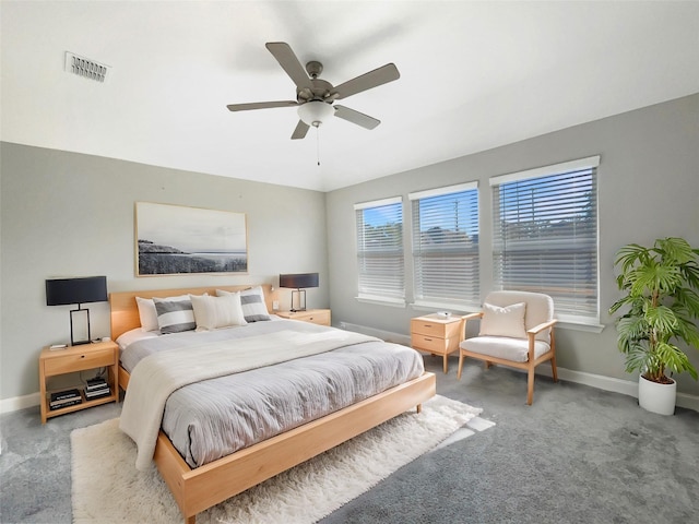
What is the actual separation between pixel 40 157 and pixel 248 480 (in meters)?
3.66

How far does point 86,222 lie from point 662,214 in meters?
5.54

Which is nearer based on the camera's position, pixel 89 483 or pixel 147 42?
pixel 89 483

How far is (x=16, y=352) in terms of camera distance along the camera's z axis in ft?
10.3

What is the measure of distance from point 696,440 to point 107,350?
189 inches

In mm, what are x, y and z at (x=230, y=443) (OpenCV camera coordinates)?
(-629, 965, 1750)

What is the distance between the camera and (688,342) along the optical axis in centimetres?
254

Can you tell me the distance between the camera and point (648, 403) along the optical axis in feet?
8.93

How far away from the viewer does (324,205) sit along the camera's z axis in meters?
5.89

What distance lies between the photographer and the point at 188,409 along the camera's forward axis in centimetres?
177

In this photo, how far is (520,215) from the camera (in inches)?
146

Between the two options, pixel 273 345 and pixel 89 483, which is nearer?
pixel 89 483

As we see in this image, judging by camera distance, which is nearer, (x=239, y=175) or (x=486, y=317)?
(x=486, y=317)

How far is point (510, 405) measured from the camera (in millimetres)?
2912

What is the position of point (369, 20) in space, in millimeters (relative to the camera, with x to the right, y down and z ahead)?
(137, -1644, 2240)

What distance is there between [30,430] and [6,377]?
0.80 metres

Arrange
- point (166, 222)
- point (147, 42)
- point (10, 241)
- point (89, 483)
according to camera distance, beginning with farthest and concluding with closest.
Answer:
1. point (166, 222)
2. point (10, 241)
3. point (147, 42)
4. point (89, 483)

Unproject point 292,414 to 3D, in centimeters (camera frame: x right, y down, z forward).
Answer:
(-35, 93, 200)

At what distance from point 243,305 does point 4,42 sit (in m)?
2.97

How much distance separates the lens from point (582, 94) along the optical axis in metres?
2.95

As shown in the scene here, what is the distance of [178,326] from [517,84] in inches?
162

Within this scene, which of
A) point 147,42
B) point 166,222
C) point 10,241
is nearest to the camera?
point 147,42

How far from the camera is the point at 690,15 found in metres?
2.20
